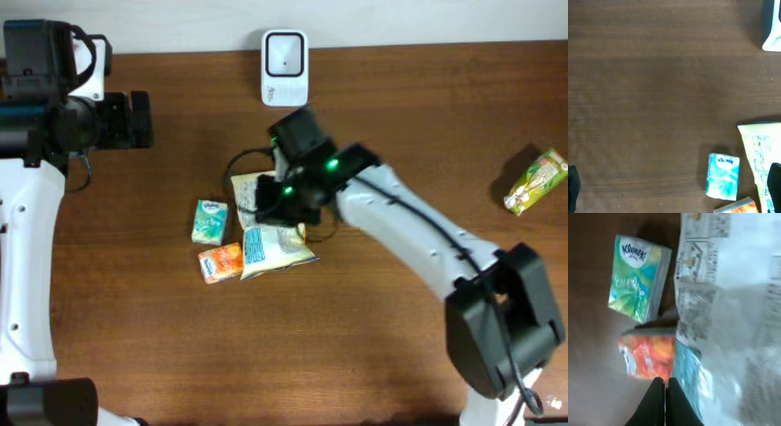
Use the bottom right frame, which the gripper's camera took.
After going 64 millimetres forward, am I still short of the bag at column 765, row 296? Yes or no?
no
After going 50 millimetres forward, am I still short of the orange pack at column 650, row 355? Yes or no?
yes
how far should the hand go to the side and up or down to be in front of the bag at column 765, row 296
Roughly is fine.
right 65 millimetres, up 28 millimetres
Does reaching the orange pack at column 650, row 355 mean moving the hand left or right?
left
